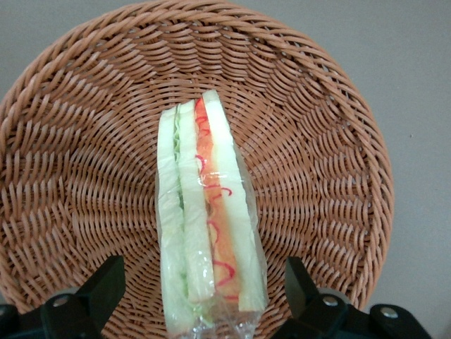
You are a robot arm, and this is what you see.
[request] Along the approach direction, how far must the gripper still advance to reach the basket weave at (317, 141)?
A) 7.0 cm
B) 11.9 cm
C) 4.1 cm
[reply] A)
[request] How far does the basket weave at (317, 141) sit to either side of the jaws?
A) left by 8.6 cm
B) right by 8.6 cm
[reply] B)
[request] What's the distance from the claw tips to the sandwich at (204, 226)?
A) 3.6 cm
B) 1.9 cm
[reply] A)
